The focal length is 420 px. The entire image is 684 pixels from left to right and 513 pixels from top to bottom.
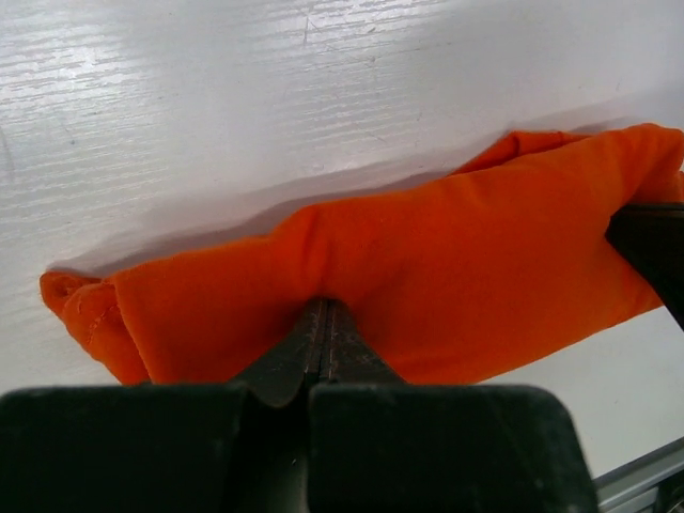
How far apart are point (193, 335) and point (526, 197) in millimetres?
129

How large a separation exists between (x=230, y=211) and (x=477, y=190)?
3.59 inches

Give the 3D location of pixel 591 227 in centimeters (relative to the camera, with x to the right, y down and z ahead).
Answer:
(10.0, -1.4, 16.8)

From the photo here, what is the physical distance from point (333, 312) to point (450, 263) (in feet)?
0.169

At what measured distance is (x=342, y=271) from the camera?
0.469 feet

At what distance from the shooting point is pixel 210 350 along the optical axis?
13.2 cm

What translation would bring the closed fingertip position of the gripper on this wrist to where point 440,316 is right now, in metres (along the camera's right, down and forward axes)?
(0.042, 0.004, 0.008)

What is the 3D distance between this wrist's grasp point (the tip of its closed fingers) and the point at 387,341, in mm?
26

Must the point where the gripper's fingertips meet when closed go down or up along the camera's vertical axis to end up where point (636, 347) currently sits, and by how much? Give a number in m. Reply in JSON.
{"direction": "down", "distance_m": 0.038}

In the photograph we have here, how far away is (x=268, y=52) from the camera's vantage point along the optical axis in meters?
0.132

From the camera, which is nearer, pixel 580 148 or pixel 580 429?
pixel 580 148

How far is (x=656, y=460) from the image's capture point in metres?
0.338

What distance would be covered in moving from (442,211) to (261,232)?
0.067m

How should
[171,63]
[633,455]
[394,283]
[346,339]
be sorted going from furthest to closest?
1. [633,455]
2. [394,283]
3. [171,63]
4. [346,339]

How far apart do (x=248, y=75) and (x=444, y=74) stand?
0.233 ft

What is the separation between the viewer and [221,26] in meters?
0.125

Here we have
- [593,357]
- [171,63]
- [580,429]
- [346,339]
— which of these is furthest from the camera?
[580,429]

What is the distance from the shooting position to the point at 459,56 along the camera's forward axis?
152mm

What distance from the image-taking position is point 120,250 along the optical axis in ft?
0.467

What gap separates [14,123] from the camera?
0.119 m

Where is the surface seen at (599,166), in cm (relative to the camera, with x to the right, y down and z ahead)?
(10.1, -3.8, 16.5)

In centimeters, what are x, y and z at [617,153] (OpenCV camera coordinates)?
(11.0, -4.4, 16.7)

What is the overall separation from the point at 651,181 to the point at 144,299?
199mm

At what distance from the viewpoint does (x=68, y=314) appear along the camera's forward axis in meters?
0.133

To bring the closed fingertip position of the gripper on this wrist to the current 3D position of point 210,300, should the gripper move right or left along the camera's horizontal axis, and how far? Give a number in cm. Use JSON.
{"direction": "left", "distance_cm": 3.6}

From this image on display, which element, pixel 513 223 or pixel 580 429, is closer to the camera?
pixel 513 223
